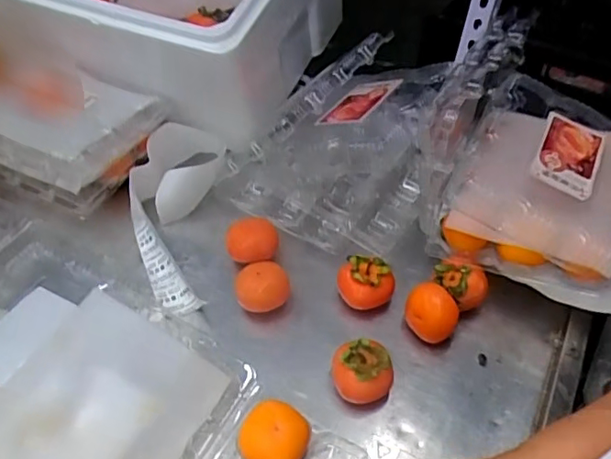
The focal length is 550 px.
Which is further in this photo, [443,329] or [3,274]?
[3,274]

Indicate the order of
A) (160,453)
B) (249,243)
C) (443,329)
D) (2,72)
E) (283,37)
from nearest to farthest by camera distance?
1. (160,453)
2. (443,329)
3. (249,243)
4. (283,37)
5. (2,72)

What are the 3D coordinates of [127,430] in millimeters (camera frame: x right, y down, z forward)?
(-145, 163, 446)

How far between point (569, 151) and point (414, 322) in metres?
0.22

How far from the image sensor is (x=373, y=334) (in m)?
0.54

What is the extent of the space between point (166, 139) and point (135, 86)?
75mm

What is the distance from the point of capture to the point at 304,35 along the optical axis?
719mm

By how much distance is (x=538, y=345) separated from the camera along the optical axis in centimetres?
52.5

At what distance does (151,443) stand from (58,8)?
0.48m

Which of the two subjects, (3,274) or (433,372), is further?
(3,274)

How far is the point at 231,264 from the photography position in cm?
59.3

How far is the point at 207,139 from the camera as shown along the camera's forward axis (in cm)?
67.6

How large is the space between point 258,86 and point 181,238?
0.20m

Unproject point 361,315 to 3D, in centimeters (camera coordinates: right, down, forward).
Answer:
(5.7, 8.6, 55.1)

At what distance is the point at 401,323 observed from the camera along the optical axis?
0.55 meters

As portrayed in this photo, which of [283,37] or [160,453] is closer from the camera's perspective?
[160,453]

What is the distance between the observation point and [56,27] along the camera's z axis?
25.32 inches

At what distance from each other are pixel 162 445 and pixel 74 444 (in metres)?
0.07

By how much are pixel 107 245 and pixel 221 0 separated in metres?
0.34

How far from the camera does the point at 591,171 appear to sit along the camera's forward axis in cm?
50.6

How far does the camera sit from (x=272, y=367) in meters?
0.51

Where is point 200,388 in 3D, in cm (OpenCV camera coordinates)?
(-9.0, 13.6, 46.8)

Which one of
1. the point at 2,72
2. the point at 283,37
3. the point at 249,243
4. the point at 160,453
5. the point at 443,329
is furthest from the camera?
the point at 2,72
